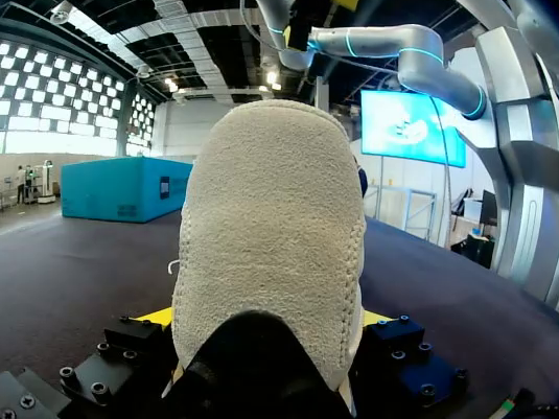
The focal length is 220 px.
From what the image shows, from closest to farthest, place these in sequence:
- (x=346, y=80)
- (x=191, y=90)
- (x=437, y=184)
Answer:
(x=437, y=184), (x=346, y=80), (x=191, y=90)

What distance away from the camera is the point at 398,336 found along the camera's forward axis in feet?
0.22

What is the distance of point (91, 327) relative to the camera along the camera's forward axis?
94mm

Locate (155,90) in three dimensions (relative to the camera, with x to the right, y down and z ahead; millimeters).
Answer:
(-4298, -4334, 6112)

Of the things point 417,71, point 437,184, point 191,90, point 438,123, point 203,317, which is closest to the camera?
point 203,317

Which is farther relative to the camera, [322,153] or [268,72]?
[268,72]

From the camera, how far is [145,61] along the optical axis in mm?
4512

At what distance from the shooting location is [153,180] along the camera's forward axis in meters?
0.43

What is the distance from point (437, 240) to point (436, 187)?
80.9cm

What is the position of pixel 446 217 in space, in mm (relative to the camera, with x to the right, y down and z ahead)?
(2433, 74, 2536)

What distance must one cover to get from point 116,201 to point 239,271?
18.07 inches

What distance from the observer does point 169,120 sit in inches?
268.21

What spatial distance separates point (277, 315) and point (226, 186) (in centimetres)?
5.1

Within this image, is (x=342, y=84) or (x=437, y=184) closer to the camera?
(x=437, y=184)

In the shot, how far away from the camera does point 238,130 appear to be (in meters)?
0.09

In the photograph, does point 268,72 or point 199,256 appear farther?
point 268,72

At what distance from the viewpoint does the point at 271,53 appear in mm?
4908

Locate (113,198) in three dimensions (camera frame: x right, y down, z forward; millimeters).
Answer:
(-359, -31, 381)

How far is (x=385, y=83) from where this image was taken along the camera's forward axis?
511.4 cm

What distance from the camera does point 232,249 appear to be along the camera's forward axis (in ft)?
0.25

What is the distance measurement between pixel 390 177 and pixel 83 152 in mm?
7343

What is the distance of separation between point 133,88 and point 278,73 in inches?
191.28

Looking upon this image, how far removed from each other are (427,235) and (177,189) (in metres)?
3.58
